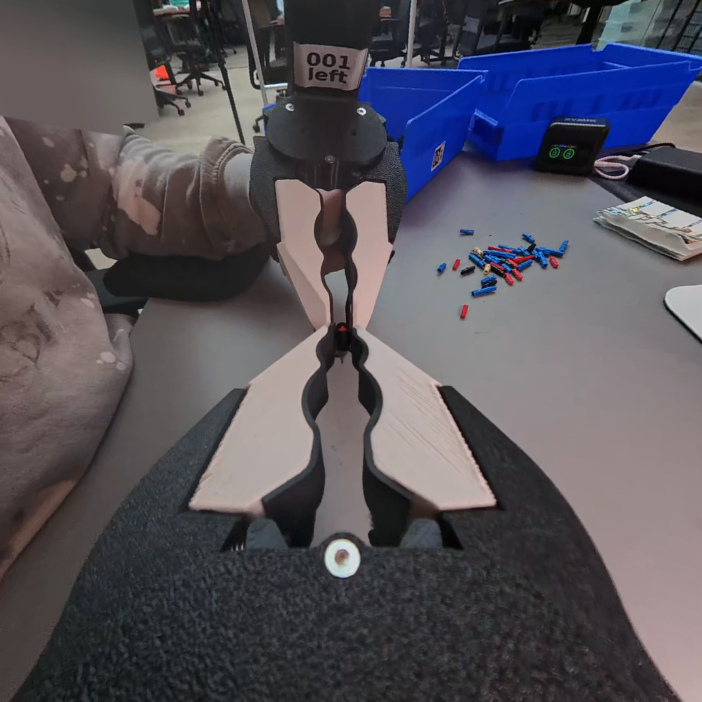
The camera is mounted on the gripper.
Question: I need the actual distance from the spot at pixel (553, 124) to the spot at pixel (656, 617), not the on-screen one. Measure in centimetres. A rough figure will do. Number only.
Answer: 55

Question: Find the depth of the spot at pixel (320, 540). Measure in centimetres. A rough figure will do. Number only.
Answer: 17

Question: From this vantage point, how far off is the spot at pixel (553, 124) (centimetres)? A rough figure will do. Number only.
Answer: 44

Question: Give me the range from the camera to the spot at pixel (8, 398). Measure in centimetres. A rough figure will do. Number only.
Answer: 17

Question: Which one is more distant from the lens: the spot at pixel (405, 20) or the spot at pixel (656, 617)?
Answer: spot at pixel (405, 20)

